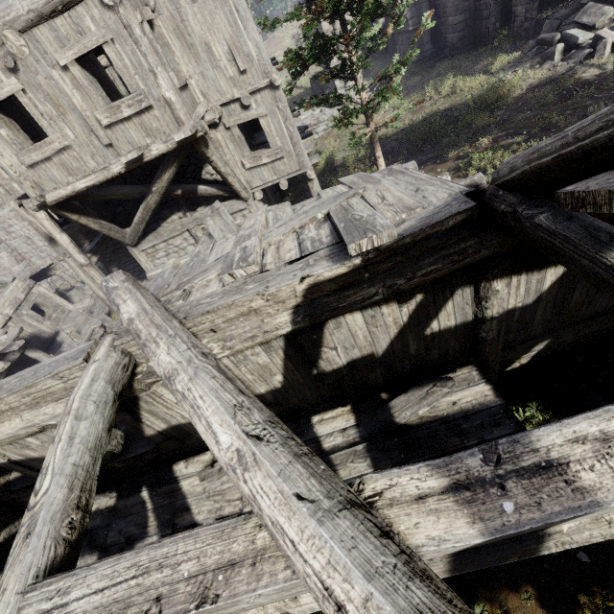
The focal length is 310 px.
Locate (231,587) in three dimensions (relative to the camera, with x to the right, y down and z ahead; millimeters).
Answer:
(-397, 1479, 1618)

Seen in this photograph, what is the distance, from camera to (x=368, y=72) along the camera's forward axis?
2558 centimetres

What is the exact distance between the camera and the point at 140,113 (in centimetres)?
729

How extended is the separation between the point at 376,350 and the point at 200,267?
295cm

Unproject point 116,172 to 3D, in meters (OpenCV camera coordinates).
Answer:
(-4.92, -3.48, 7.93)

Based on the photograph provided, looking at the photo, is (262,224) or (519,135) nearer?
(262,224)

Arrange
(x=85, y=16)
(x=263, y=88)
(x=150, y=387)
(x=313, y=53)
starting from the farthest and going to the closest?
(x=313, y=53) > (x=263, y=88) > (x=85, y=16) > (x=150, y=387)

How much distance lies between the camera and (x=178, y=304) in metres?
3.71

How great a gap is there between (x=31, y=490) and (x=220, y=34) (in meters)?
11.3

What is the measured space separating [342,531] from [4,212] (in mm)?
31183

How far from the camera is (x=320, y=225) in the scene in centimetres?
415

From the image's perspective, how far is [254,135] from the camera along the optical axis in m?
16.8

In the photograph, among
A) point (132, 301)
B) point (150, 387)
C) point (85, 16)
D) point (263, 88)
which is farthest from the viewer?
point (263, 88)

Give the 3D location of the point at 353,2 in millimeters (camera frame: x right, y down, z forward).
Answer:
(1406, -9201, 9273)

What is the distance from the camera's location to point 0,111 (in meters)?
7.16

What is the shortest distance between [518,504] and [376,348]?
317 cm

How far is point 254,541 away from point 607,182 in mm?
2792

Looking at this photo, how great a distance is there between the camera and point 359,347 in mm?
4523

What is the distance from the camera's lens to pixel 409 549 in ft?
4.42

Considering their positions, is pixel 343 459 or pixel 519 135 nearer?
pixel 343 459

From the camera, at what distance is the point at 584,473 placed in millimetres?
1442

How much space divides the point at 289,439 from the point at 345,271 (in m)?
2.05

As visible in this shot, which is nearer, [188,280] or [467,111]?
[188,280]
